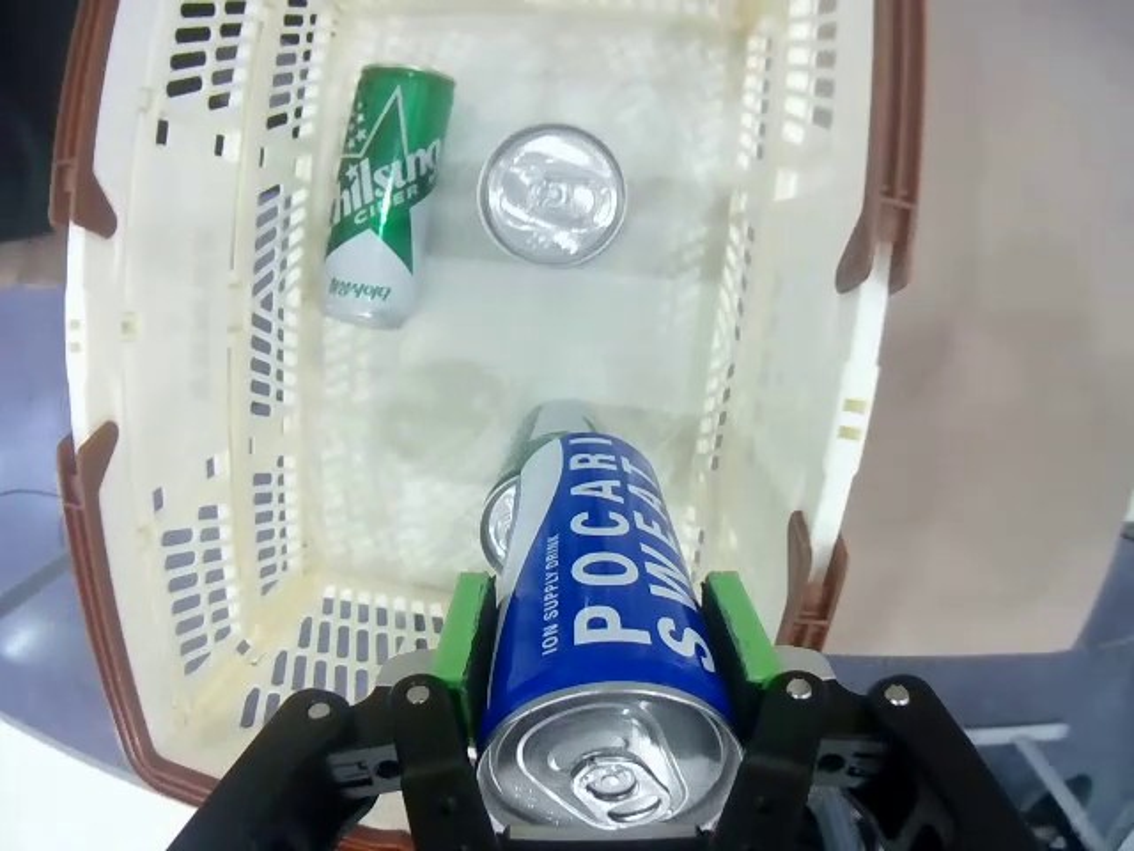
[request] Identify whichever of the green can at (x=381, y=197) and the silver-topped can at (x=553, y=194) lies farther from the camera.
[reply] the green can
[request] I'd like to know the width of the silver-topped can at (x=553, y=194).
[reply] 52 millimeters
